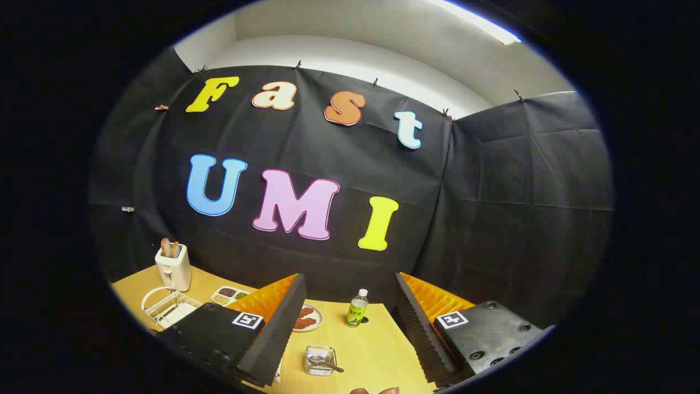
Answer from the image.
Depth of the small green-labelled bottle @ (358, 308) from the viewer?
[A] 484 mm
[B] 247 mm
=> A
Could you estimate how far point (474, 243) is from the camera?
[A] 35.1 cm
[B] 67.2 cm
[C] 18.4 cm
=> B
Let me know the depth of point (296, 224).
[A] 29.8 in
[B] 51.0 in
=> A
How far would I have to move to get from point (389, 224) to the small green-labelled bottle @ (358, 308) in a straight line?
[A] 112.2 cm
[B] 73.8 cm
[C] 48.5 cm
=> C
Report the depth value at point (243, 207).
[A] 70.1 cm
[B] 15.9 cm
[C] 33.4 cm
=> A
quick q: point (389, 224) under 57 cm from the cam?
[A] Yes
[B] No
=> B
